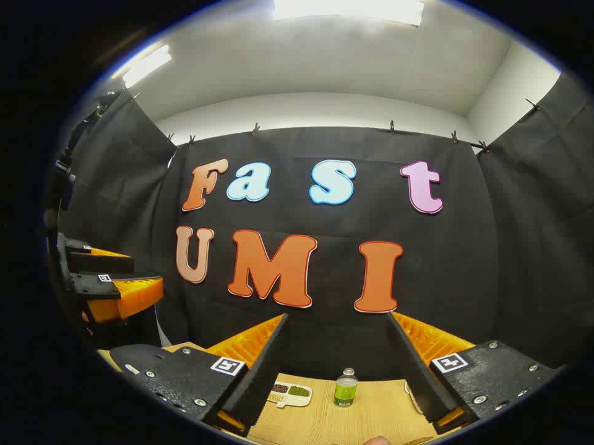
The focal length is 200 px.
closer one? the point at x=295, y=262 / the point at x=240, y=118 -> the point at x=295, y=262
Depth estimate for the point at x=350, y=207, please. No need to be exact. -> 77 cm
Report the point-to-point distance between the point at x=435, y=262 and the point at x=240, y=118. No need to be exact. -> 253 cm
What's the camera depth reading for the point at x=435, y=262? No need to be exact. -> 60 cm
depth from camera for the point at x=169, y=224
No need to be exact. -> 97 cm
